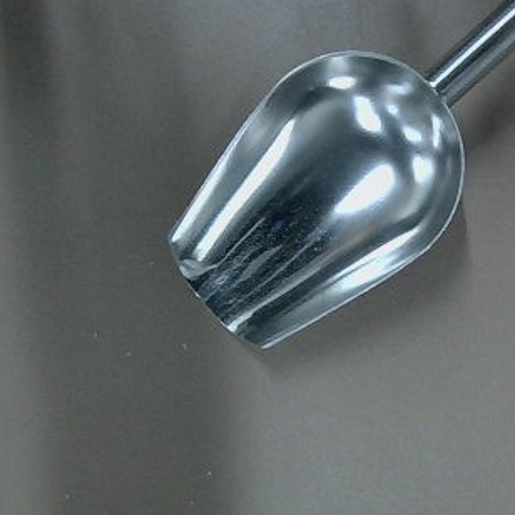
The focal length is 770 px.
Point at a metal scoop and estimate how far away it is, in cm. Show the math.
Location: (325, 209)
Opposite edges: (326, 56), (464, 169)
Apparent span = √((464 − 326)² + (169 − 56)²) = 178 px
Physical span ≈ 7.7 cm
Distance from the camera = focal length × physical span / apparent span = 770 × 7.7 / 178 = 33.3 cm
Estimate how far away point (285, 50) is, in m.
0.374
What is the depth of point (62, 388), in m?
0.375
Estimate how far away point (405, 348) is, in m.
0.371
